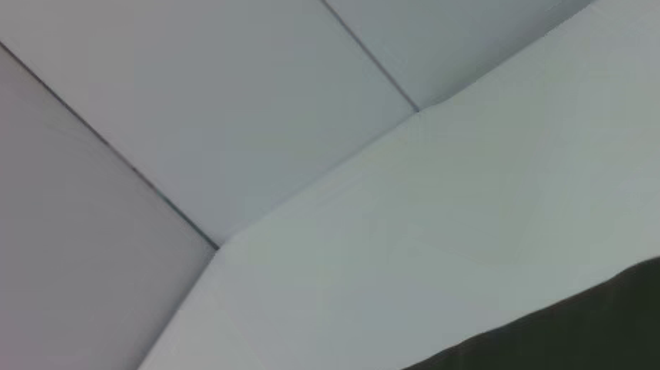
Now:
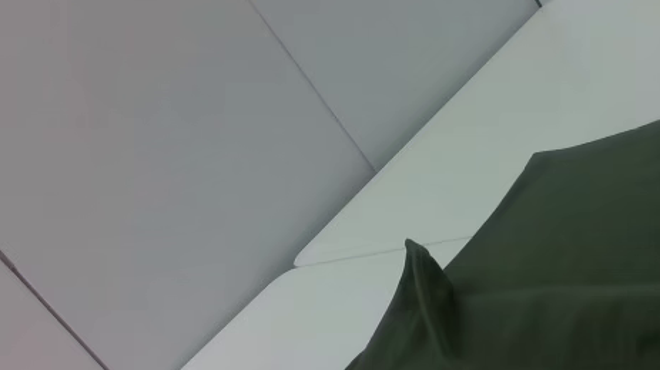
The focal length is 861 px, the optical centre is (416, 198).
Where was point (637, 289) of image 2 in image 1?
out of view
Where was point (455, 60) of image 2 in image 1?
[137, 327]
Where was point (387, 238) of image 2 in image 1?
out of view
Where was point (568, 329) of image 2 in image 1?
out of view
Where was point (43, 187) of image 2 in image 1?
out of view
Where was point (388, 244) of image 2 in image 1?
out of view
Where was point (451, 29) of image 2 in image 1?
[125, 296]
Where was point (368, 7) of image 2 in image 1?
[22, 300]
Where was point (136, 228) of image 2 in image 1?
out of view
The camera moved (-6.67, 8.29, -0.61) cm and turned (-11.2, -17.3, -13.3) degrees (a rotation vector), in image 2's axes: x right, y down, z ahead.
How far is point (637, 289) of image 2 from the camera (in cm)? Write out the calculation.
In image 1: out of view, so can't triangulate
Estimated depth: about 47.0 cm
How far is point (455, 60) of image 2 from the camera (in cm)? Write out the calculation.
In image 1: (137, 327)
Lens distortion: small
Corrected for the turn = (137, 327) rotated by (11.2, 17.3, 13.3) degrees = (404, 121)
Disparity in y = 121 - 60 = 61 px
Pixels from centre = 121 - 198 = -77 px
Depth = (focal length * move down - pixels from centre * move ahead) / disparity = (861 * 8.29 - (-77) * (-0.61)) / 61 = (7137.69 - 46.97) / 61 = 7090.72 / 61 = 116.2 cm
